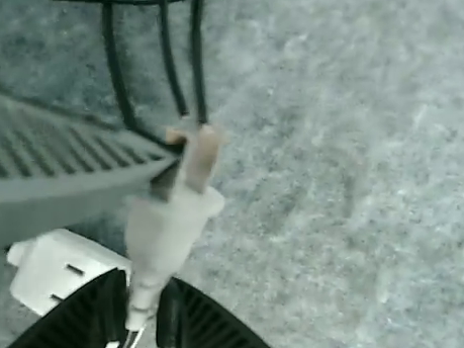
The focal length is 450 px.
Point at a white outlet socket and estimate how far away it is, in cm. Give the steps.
Pixel: (57, 268)
Endpoints: (10, 286), (108, 249)
Span in pixels = √((108 − 10)² + (286 − 249)²) = 105 px
True span ≈ 3.6 cm
Distance = focal length × true span / span in pixels = 450 × 3.6 / 105 = 15.4 cm
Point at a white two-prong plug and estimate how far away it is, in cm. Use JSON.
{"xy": [169, 215], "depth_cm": 9.9}
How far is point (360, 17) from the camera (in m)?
0.18
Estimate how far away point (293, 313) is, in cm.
17.7
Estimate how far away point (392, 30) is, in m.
0.18
